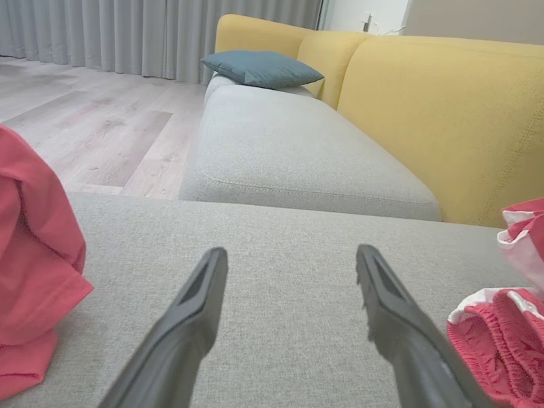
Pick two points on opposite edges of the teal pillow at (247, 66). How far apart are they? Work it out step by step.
Actual size ≈ 64.5 cm
Edges: (203, 59), (323, 79)
Apparent size = √((323 − 203)² + (79 − 59)²) = 122 px
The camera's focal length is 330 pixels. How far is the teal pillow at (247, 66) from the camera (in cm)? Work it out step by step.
Distance from the camera = focal length × actual size / apparent size = 330 × 64.5 / 122 = 174.5 cm
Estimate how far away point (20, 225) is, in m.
0.19
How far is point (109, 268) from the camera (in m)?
0.30
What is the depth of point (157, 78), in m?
3.28
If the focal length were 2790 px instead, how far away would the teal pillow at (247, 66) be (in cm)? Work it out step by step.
Distance from the camera = focal length × actual size / apparent size = 2790 × 64.5 / 122 = 1475.0 cm
